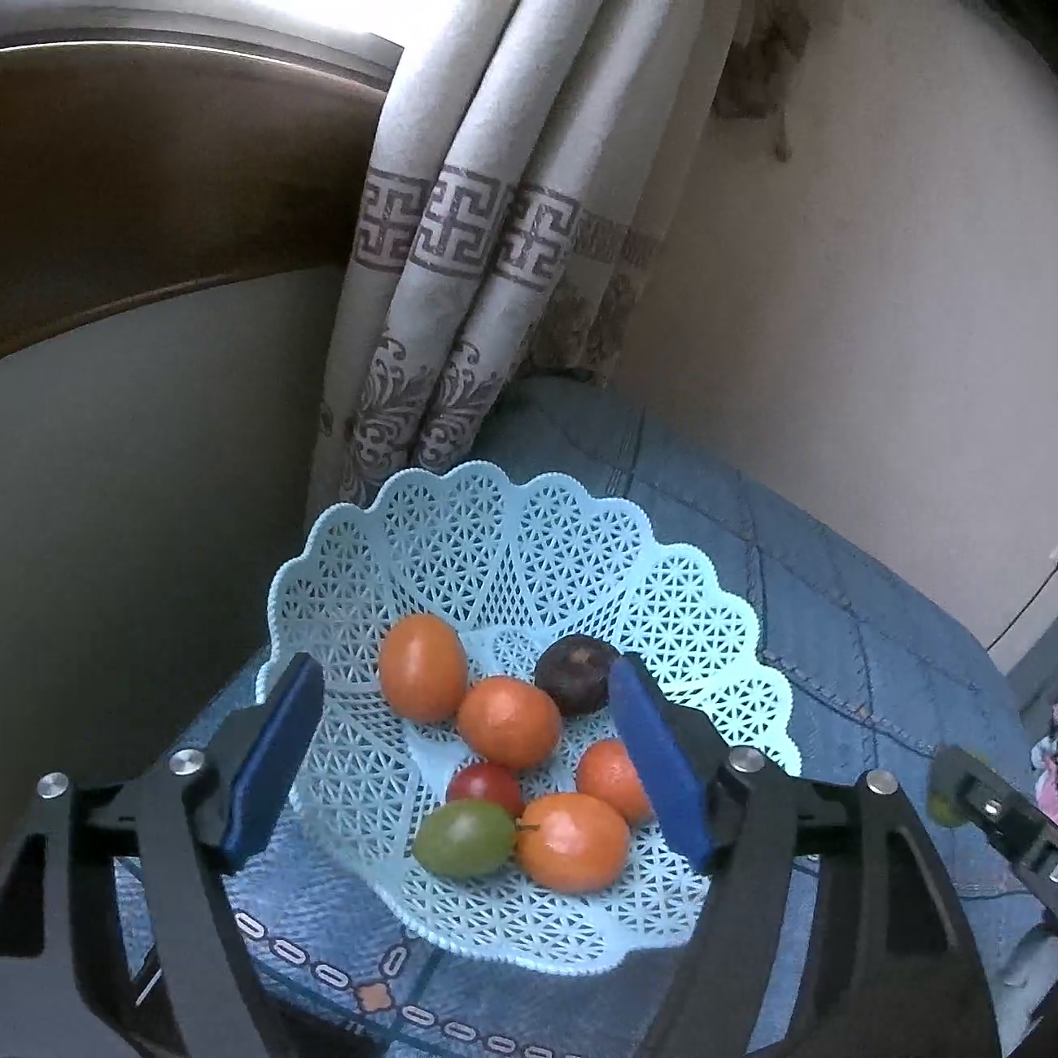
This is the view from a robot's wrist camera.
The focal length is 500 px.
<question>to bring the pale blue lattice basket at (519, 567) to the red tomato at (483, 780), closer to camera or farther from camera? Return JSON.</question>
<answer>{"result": "closer"}</answer>
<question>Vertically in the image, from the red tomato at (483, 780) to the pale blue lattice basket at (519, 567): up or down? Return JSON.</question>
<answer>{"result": "up"}</answer>
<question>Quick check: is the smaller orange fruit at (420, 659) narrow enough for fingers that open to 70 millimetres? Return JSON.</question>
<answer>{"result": true}</answer>
